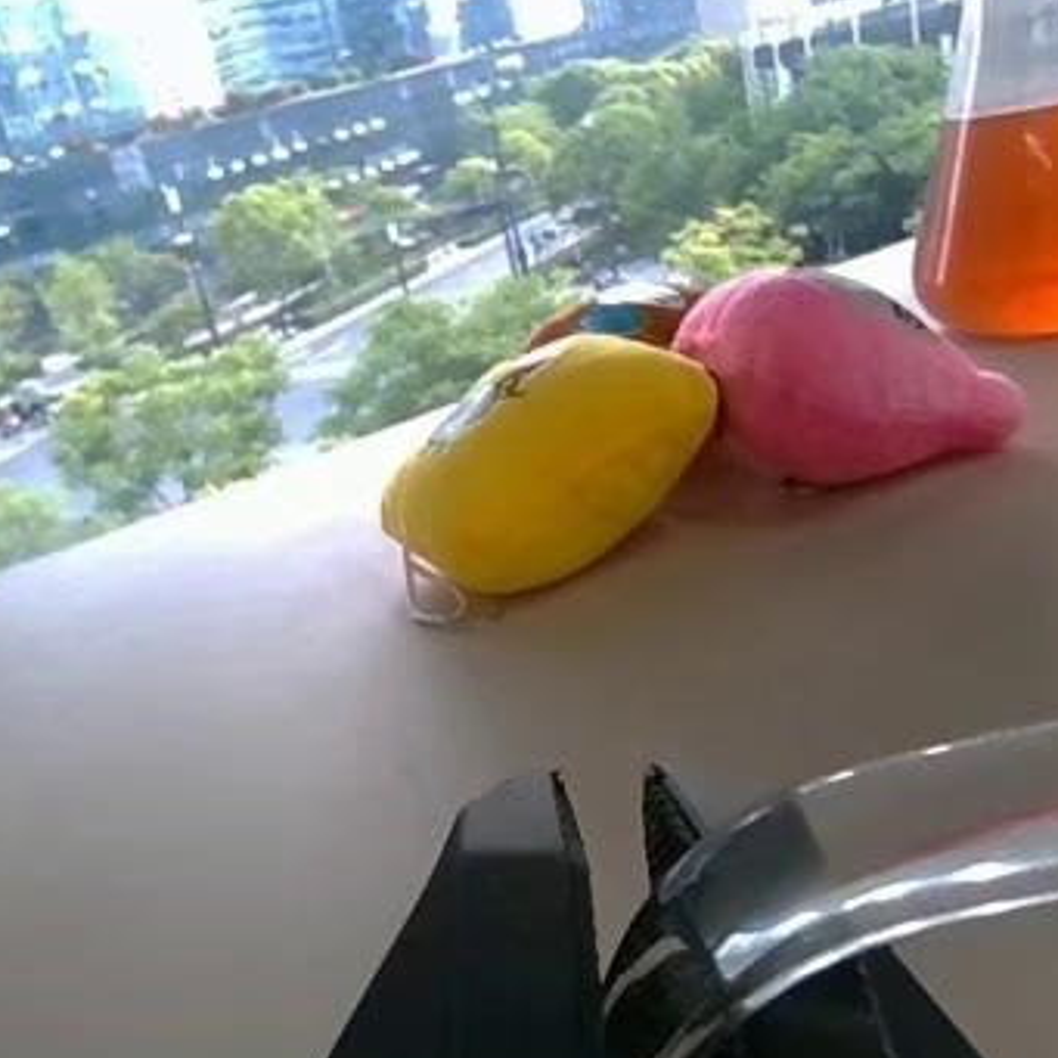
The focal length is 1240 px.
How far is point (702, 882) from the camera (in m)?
0.08
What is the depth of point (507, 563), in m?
0.34
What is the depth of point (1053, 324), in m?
0.42
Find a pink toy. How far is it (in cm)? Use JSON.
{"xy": [839, 376], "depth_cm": 33.9}
